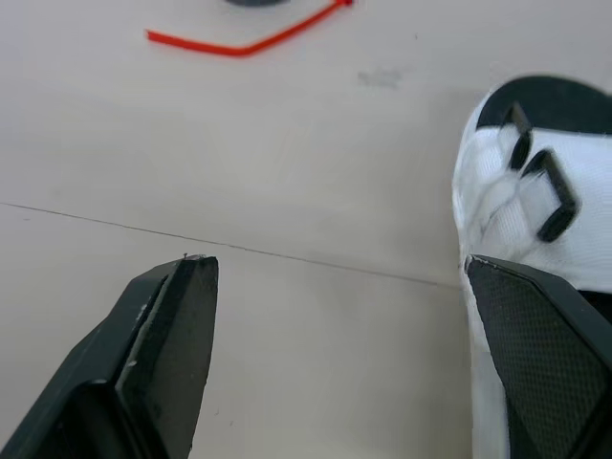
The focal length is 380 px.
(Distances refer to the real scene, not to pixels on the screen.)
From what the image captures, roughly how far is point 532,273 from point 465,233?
0.07 meters

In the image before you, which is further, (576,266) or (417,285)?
(417,285)

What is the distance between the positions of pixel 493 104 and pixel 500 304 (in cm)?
11.1

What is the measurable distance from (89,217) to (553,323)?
0.18 m

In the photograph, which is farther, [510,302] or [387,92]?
[387,92]

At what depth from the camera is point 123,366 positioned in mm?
56

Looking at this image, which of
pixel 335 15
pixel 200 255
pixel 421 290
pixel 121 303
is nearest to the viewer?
pixel 121 303

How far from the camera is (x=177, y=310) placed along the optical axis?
0.228 ft

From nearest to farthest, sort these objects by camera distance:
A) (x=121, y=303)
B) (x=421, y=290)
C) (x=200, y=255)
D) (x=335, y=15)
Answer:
(x=121, y=303)
(x=200, y=255)
(x=421, y=290)
(x=335, y=15)

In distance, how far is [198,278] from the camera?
84 mm

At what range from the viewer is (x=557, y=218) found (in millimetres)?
104

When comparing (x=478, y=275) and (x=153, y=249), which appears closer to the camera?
(x=478, y=275)

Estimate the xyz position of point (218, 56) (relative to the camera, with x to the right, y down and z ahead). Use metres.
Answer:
(-0.054, -0.106, 0.227)

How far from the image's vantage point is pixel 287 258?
0.17 metres

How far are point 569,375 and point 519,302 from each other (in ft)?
0.06

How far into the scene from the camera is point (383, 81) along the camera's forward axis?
214mm

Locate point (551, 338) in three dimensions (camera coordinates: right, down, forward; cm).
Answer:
(4.4, 1.9, 6.6)

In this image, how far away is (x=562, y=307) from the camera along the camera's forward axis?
6.6 cm

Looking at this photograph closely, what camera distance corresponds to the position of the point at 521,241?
0.11 m

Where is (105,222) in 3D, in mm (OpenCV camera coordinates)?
(-94, -4, 174)

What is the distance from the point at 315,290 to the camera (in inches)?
6.30

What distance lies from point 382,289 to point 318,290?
0.03m

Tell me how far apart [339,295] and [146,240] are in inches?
3.54
